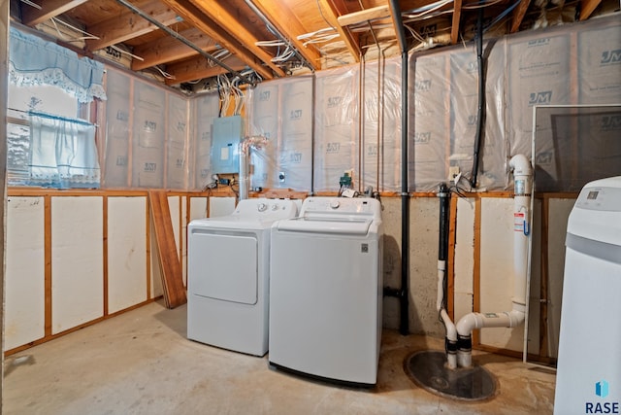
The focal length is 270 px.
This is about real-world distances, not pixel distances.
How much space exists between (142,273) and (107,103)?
1697 millimetres

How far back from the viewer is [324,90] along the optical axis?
263 centimetres

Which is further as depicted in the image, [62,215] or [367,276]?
[62,215]

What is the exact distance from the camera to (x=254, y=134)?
9.60 feet

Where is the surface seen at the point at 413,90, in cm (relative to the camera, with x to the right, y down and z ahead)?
(88, -99, 230)

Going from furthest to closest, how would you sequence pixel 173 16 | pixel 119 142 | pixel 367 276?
pixel 119 142
pixel 173 16
pixel 367 276

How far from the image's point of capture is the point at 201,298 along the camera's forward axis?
2.08m

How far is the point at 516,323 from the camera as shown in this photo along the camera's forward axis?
1838 millimetres

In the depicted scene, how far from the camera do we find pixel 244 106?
3.00 metres

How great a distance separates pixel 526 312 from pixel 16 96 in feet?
12.8

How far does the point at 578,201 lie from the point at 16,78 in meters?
3.42

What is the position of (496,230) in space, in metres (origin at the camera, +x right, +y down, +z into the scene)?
(1.38, 0.17, 2.01)

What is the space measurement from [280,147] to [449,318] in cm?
214

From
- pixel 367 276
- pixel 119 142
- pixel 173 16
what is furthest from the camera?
pixel 119 142

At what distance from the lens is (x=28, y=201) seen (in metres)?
1.97

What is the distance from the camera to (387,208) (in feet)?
7.83

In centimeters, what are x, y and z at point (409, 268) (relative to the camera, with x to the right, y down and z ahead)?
(85, 52, 231)

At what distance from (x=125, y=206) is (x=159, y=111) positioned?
1.16 m

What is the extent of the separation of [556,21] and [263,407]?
3.21 m

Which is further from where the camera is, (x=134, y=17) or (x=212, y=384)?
(x=134, y=17)

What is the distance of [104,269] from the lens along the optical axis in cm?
246

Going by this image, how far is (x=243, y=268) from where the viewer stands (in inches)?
75.8

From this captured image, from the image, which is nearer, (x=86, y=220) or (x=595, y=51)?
(x=595, y=51)
